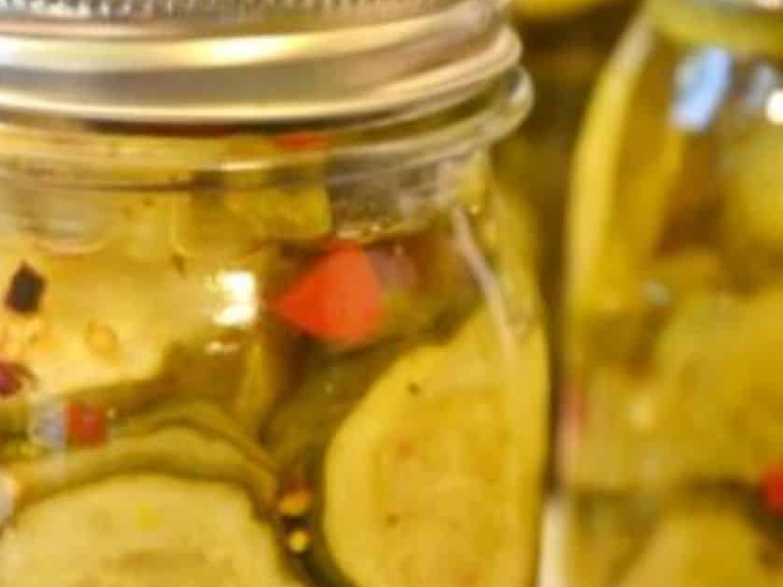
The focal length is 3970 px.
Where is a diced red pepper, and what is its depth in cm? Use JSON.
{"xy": [335, 298], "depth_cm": 42.6}
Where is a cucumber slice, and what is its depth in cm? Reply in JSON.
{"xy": [443, 495], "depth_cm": 43.6}
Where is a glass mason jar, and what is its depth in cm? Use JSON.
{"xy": [163, 494], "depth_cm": 41.9}
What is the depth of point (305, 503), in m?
0.423
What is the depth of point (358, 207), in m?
0.432
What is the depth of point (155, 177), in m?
0.420
